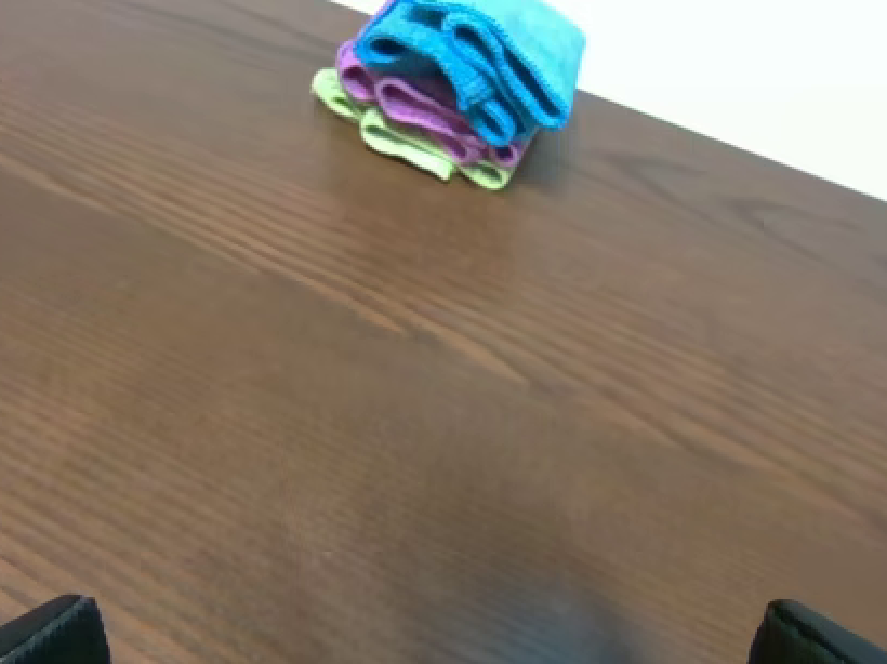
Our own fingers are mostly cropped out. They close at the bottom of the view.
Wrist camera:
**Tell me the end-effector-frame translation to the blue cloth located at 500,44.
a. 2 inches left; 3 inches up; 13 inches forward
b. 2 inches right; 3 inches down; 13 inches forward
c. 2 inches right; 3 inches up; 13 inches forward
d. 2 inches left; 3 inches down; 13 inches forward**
c

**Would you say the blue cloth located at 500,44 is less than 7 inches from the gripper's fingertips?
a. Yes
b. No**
b

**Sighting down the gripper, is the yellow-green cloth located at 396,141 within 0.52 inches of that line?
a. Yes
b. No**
b

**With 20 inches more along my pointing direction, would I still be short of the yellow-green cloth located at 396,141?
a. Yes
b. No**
b

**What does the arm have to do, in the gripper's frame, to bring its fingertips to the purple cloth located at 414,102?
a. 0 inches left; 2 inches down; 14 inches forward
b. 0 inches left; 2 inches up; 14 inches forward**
b

